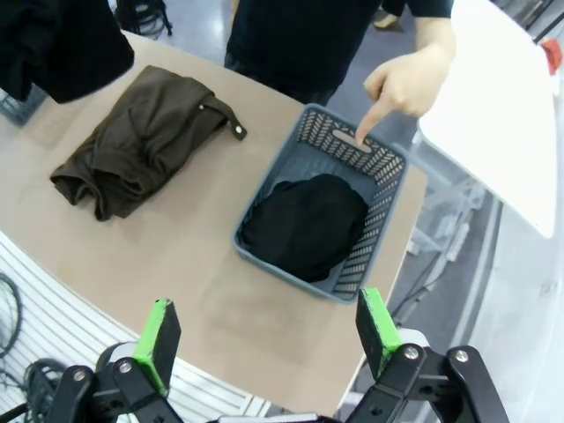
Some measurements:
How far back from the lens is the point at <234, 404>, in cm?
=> 64.4
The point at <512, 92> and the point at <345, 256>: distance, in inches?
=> 38.3
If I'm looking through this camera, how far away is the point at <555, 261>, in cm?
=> 112.6
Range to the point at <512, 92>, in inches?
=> 35.6
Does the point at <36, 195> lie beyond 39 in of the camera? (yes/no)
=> No.
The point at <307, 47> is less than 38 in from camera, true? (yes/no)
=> Yes.
